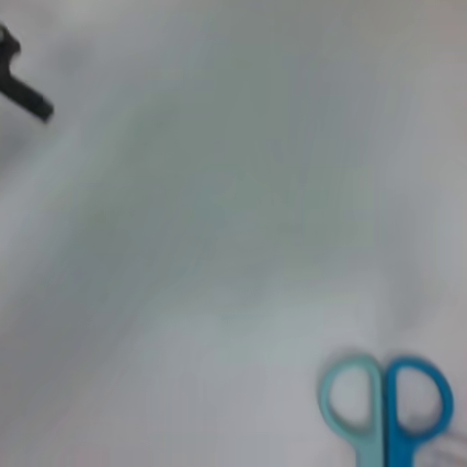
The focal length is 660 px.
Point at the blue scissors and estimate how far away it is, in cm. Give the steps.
Position in the image: (385, 445)
Edges: (321, 411), (453, 411)
Apparent size = 453 - 321 = 132 px
Physical size ≈ 5.2 cm
Depth = focal length * physical size / apparent size = 660 * 5.2 / 132 = 26.0 cm
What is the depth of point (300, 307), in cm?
29.3
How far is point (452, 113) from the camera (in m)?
0.288
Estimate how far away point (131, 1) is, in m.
0.346
